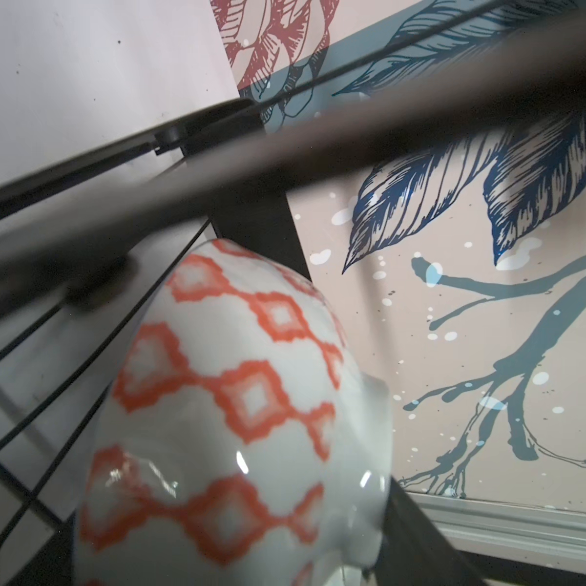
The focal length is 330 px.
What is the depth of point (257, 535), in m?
0.061
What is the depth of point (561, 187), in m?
0.314
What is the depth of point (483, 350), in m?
0.417
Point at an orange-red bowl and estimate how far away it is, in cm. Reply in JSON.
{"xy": [227, 405], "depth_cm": 6.3}
